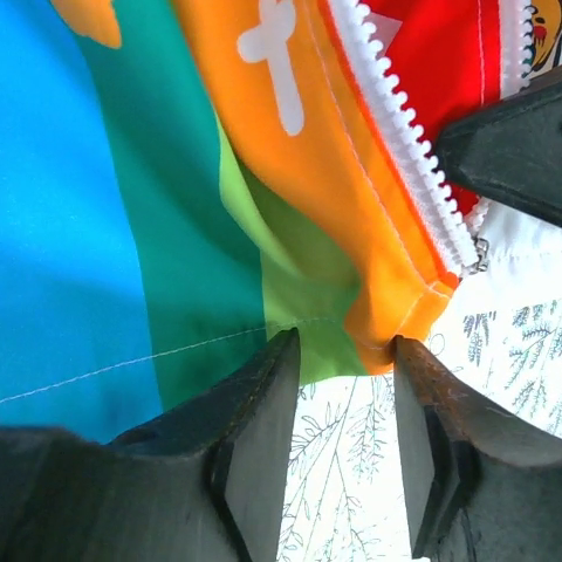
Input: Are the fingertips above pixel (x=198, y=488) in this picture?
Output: Yes.
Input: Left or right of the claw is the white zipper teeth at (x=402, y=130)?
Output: Right.
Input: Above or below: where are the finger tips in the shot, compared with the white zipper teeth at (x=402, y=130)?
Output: Below.
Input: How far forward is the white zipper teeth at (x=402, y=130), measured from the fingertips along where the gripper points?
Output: 0.6 in.
